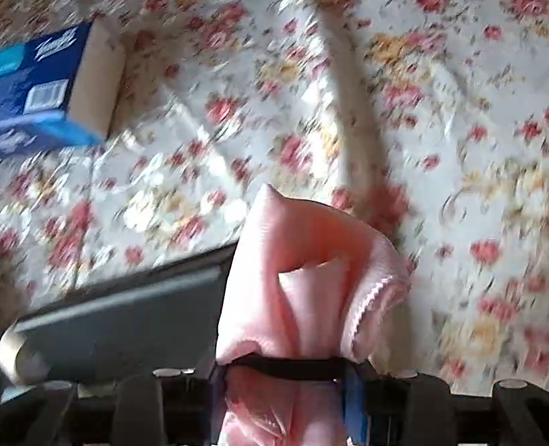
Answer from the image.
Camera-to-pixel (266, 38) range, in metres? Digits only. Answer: 0.377
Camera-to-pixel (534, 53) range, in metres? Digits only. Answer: 0.284
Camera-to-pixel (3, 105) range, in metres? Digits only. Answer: 0.368
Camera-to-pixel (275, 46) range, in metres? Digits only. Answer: 0.368
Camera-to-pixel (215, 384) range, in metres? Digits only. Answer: 0.104
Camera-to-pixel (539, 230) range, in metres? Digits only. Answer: 0.239
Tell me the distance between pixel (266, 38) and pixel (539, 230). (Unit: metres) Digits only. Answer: 0.250
